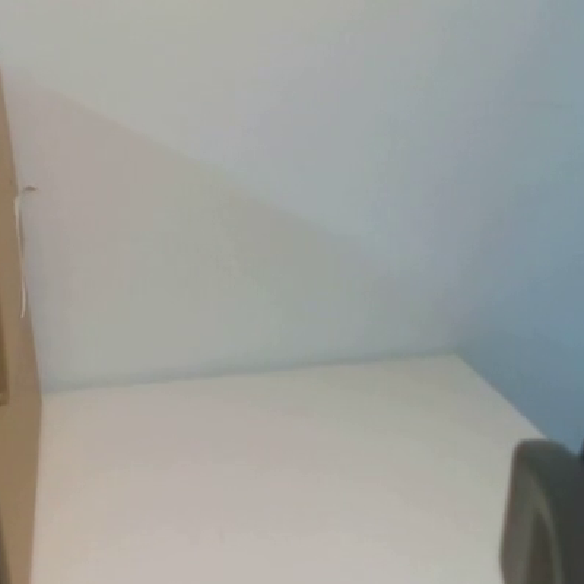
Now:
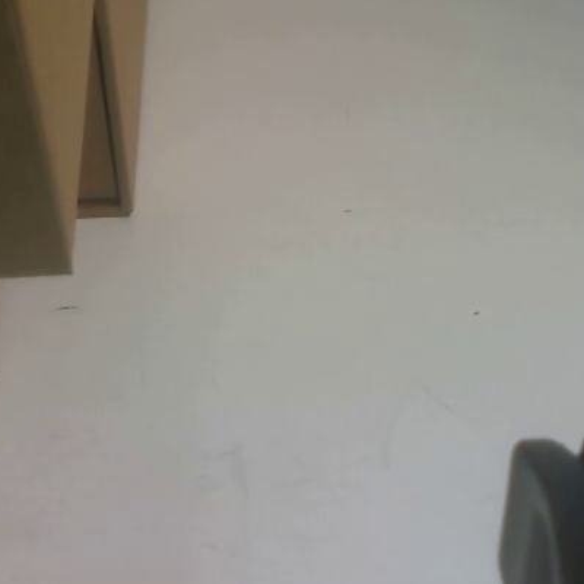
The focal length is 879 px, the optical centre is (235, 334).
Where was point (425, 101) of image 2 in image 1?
[286, 518]
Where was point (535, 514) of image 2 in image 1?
on the gripper
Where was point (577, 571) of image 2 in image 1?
on the gripper
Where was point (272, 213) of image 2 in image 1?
out of view
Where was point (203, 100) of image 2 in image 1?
[90, 531]
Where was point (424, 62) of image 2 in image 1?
[283, 477]
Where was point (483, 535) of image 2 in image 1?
out of view
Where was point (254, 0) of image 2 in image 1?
[134, 423]
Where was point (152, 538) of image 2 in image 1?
out of view
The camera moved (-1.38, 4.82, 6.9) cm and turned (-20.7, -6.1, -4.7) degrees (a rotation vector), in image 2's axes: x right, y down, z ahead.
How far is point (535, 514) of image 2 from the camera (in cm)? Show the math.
In image 1: it moves with the camera, so can't triangulate
Depth: about 10.2 cm
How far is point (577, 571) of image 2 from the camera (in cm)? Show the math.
In image 1: it moves with the camera, so can't triangulate
Depth: about 8.1 cm
